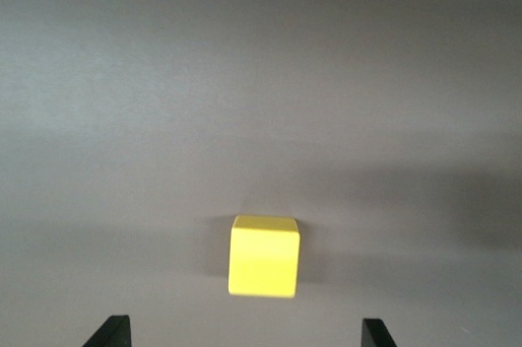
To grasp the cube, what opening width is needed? I'd put it at 5cm.
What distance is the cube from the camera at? The depth is 28cm.
